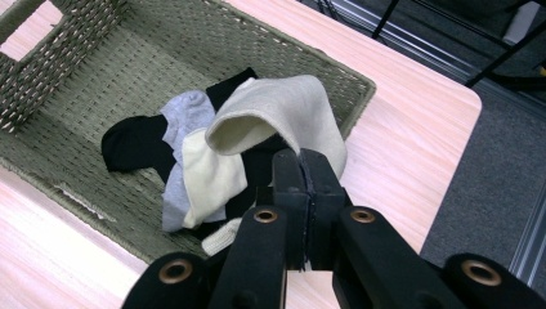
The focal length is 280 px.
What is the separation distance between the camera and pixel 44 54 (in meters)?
0.35

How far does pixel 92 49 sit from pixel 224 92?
211mm

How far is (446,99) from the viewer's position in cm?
41.1

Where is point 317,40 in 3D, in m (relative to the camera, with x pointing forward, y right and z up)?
(0.428, 0.069, 0.174)

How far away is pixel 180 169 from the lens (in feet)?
1.14

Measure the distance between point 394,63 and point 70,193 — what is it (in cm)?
45.7

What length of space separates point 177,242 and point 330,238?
314mm

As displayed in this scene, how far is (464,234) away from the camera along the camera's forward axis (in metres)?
0.99

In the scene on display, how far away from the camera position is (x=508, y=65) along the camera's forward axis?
1150mm

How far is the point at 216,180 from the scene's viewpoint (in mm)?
333

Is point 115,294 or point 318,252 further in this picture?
point 115,294

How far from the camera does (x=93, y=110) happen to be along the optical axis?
391mm

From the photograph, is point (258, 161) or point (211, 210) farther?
point (258, 161)

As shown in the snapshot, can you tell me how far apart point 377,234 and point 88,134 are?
0.42 m

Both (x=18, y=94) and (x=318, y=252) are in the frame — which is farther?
(x=18, y=94)

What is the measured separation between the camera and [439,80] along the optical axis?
0.42 meters

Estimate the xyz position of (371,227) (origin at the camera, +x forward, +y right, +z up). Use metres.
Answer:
(0.068, 0.024, -0.018)

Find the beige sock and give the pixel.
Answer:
(290,116)
